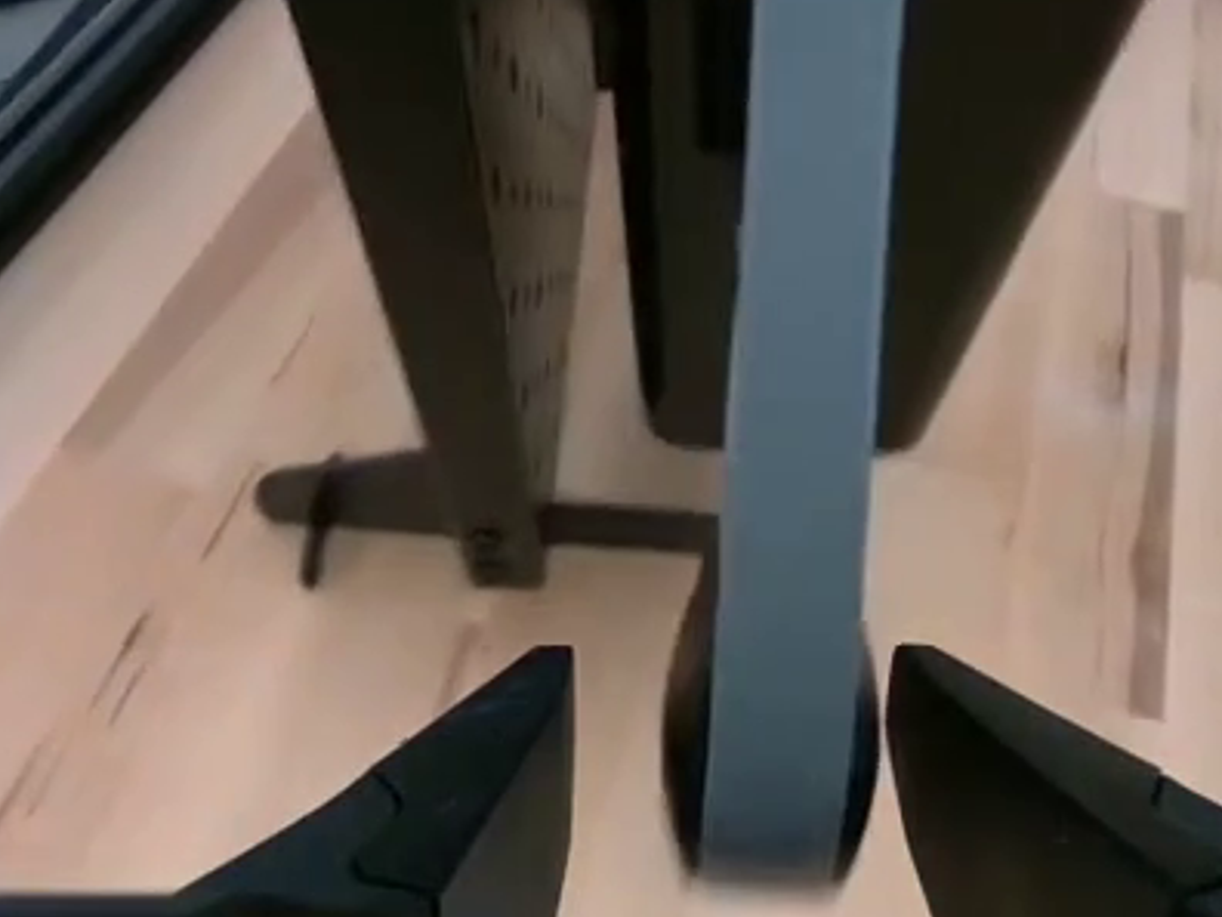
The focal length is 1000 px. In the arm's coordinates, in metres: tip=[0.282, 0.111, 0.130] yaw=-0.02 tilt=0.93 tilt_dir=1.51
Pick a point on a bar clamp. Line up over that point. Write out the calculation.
Bar clamp: pixel (794, 418)
Where the gripper would land: (755, 694)
Offset right in the image ≈ -0.002 m
Offset up in the image ≈ 0.004 m
Image right, in the arm's axes = (cos(yaw), sin(yaw)) = (cos(-0.02), sin(-0.02)) = (1.000, -0.020)
Image up, in the arm's axes = (-sin(yaw), cos(yaw)) = (0.020, 1.000)
Move = offset right * image right + offset up * image up = -0.002 * (1.000, -0.020) + 0.004 * (0.020, 1.000) = (-0.002, 0.004) m
Target = tip + move = (0.282, 0.111) + (-0.002, 0.004) = (0.280, 0.115) m
Distance to move = sqrt((-0.002)^2 + 0.004^2) = 0.004 m
Already lined up (within 0.02 m)? 0.004 < 0.02, so yes
